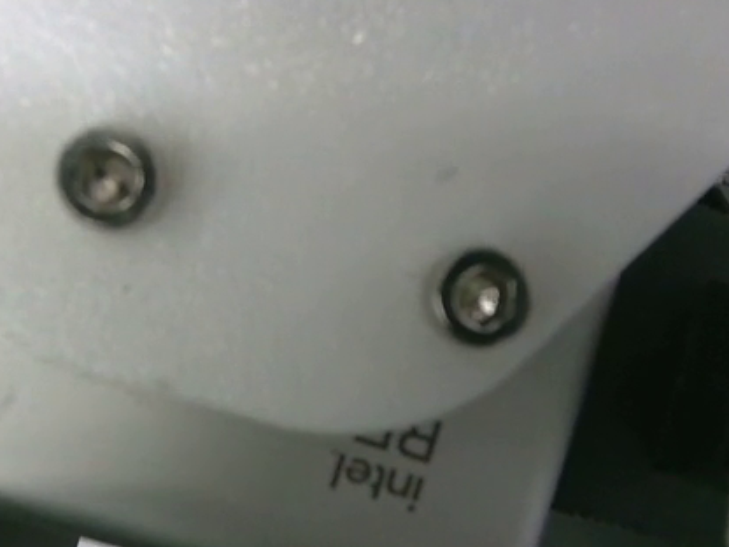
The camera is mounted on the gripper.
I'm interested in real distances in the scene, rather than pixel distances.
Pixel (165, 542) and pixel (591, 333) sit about 1 inch from each other.
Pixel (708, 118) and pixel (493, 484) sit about 1 inch from each other.
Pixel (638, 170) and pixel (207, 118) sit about 1 inch from each other.
